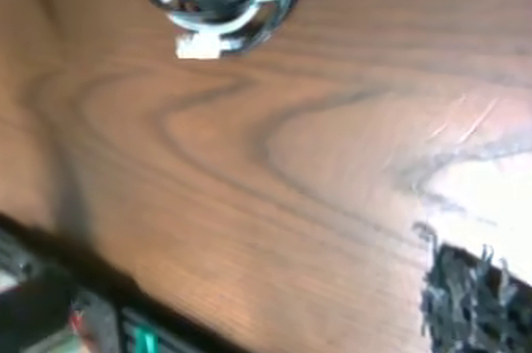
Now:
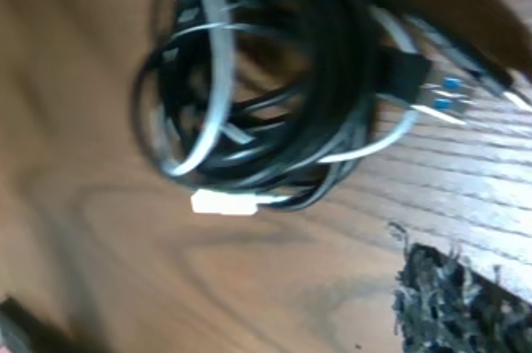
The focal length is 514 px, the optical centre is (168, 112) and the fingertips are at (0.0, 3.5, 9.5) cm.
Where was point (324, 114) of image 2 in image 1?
out of view
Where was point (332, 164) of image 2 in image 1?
[270, 3]
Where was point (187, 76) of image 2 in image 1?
out of view
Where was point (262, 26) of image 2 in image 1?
out of view
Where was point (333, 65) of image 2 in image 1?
out of view
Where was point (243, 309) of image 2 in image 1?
[205, 157]
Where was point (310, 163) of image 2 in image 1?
out of view
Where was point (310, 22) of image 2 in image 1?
out of view
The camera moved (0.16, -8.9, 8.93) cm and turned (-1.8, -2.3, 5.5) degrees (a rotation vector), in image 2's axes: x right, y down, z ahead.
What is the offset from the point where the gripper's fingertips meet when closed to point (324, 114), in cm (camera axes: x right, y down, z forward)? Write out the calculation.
Same point in image 1: out of view, so can't triangulate
Depth ≈ 15.3 cm
Right of the camera = (x - centre x) * depth / focal length = (324 - 168) * 15.3 / 514 = 4.6 cm
Down from the camera = (y - centre y) * depth / focal length = (114 - 112) * 15.3 / 514 = 0.1 cm
Offset = (right, down, depth) - fingertips = (4.6, 0.1, 15.3) - (0.0, 3.5, 9.5) = (4.6, -3.4, 5.8) cm
If I closed now, would that point be between the fingertips? no
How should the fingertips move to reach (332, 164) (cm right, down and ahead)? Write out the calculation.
Same point in image 1: (270, 3)
Lens distortion: small
Without the rotation = (270, 3) rotated by (1.8, 2.3, -5.5) degrees = (281, -25)
Shift in y = -25 - 164 = -189 px
Pixels from centre = -25 - 112 = -137 px
Depth = (focal length * move down - pixels from centre * move ahead) / shift = (514 * (-8.9) - (-137) * 8.93) / (-189) = (-4574.6 - (-1223.41)) / (-189) = -3351.19 / (-189) = 17.7 cm
Right of the camera = (x - centre x) * depth / focal length = (332 - 168) * 17.7 / 514 = 5.6 cm
Down from the camera = (y - centre y) * depth / focal length = (164 - 112) * 17.7 / 514 = 1.8 cm
Offset = (right, down, depth) - fingertips = (5.6, 1.8, 17.7) - (0.0, 3.5, 9.5) = (5.6, -1.7, 8.2) cm
If I closed now, would that point be between the fingertips? no
